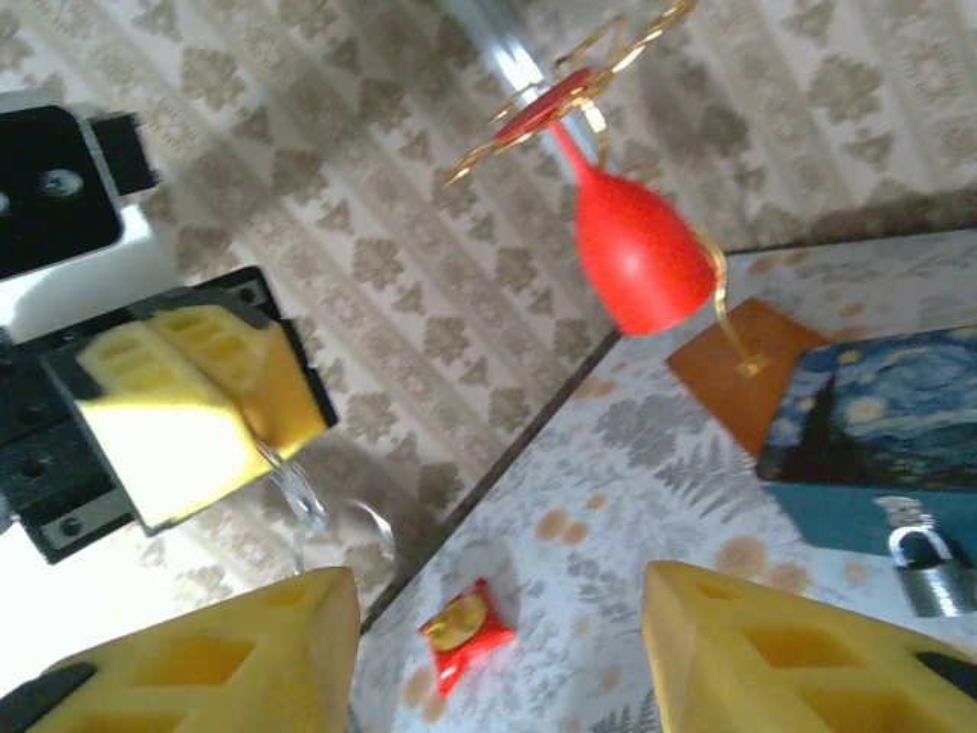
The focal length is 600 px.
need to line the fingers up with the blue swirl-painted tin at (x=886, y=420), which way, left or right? right
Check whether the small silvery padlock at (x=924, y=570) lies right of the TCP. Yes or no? yes
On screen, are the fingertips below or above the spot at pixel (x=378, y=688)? above
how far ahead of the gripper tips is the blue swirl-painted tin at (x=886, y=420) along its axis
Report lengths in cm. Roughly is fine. 24
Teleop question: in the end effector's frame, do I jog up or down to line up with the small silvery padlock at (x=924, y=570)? down
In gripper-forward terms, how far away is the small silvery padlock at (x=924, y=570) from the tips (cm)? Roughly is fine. 18
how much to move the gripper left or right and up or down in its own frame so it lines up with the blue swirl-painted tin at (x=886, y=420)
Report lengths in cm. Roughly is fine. 24 to the right, then 11 down
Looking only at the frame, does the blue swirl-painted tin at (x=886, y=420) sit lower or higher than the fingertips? higher
